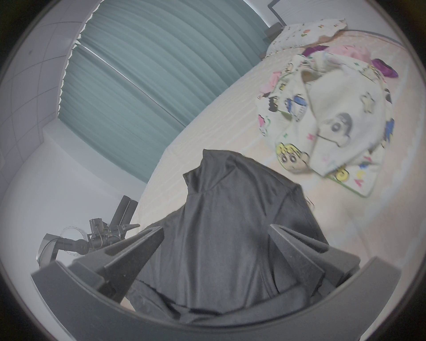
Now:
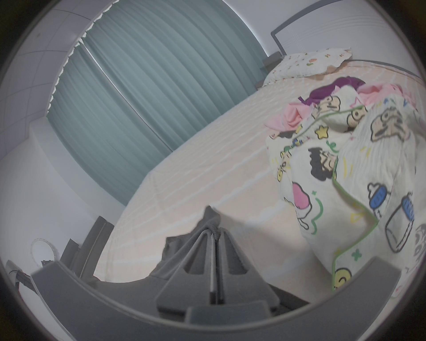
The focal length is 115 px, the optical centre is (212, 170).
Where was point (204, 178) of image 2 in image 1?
[214, 135]
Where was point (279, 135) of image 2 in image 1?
[263, 96]
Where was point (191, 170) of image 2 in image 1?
[205, 133]
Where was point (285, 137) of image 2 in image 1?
[267, 96]
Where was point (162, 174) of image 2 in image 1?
[180, 144]
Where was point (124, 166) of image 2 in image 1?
[143, 146]
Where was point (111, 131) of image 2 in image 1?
[126, 116]
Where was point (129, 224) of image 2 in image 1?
[156, 186]
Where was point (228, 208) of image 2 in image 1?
[230, 146]
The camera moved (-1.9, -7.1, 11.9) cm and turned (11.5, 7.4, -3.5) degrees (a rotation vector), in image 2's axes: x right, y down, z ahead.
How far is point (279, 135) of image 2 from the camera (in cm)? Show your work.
Same point in image 1: (263, 96)
Lens distortion: too large to triangulate
Depth: about 20.7 cm
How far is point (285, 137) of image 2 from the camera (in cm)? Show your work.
Same point in image 1: (267, 96)
Lens distortion: too large to triangulate
Depth: about 18.7 cm
